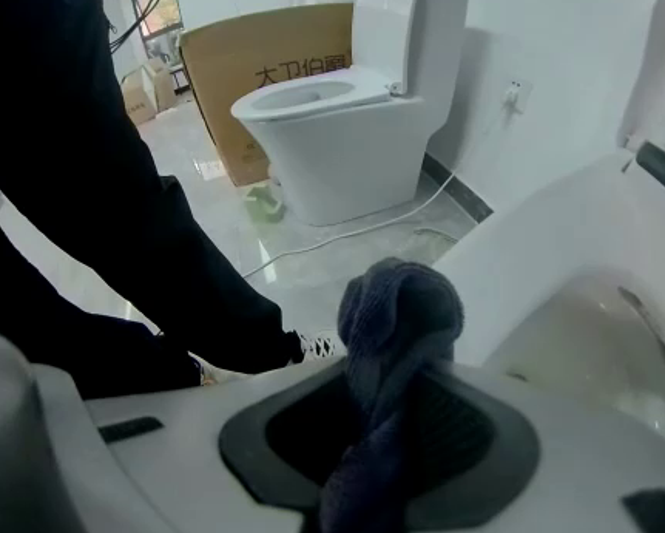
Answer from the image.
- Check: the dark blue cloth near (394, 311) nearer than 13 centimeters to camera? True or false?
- True
